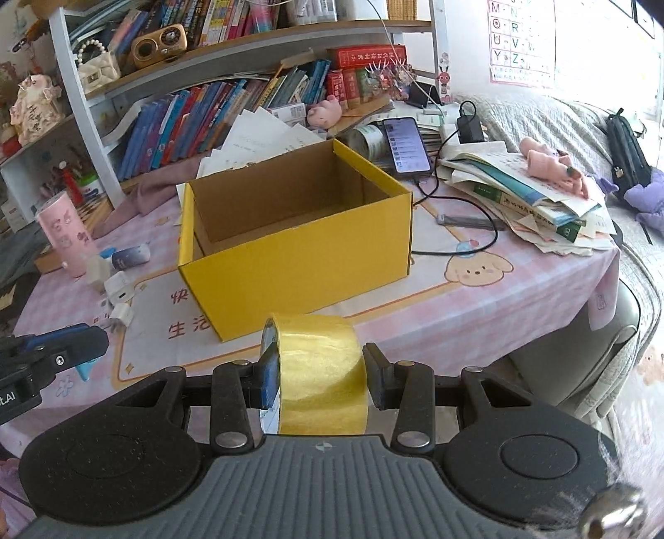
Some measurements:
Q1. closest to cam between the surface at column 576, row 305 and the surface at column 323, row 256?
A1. The surface at column 323, row 256.

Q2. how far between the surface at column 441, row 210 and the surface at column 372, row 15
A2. 54.8 cm.

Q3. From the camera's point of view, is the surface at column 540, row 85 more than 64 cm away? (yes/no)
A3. Yes.

